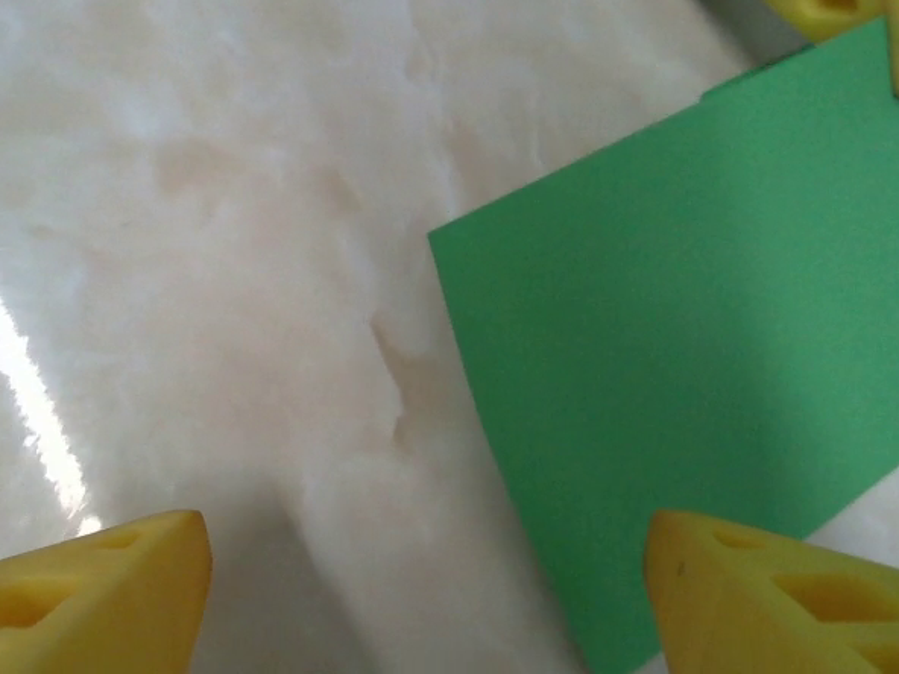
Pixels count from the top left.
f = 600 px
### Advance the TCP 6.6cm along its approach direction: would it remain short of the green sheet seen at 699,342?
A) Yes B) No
B) No

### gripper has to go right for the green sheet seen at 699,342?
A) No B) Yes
B) Yes

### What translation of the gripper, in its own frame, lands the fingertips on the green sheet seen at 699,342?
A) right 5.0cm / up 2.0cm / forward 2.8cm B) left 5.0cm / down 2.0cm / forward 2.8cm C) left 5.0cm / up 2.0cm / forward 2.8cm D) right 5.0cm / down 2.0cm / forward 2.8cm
A) right 5.0cm / up 2.0cm / forward 2.8cm

